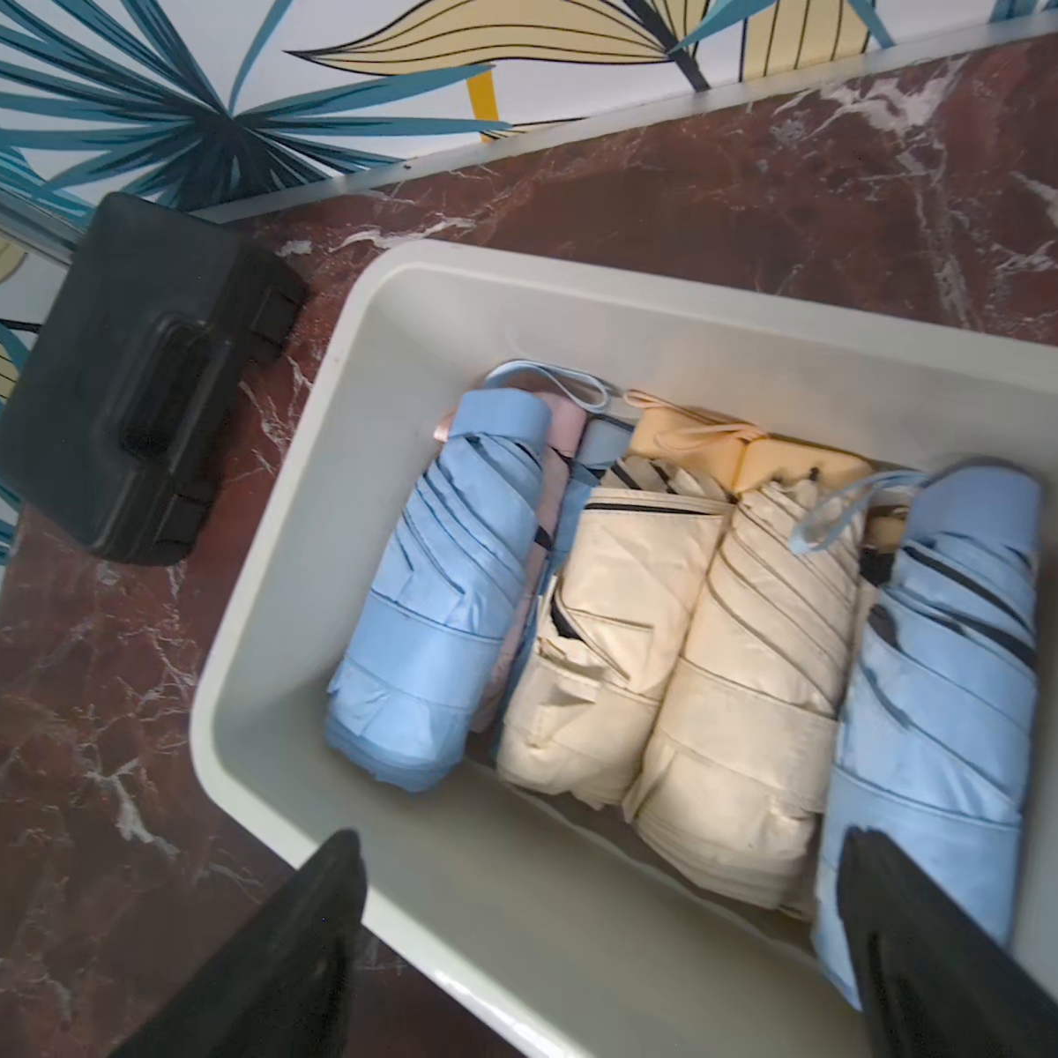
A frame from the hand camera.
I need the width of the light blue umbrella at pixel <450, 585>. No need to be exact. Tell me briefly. 6 cm
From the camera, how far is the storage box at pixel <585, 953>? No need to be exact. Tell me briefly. About 20 cm from the camera.
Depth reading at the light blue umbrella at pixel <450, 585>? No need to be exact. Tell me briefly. Maybe 24 cm.
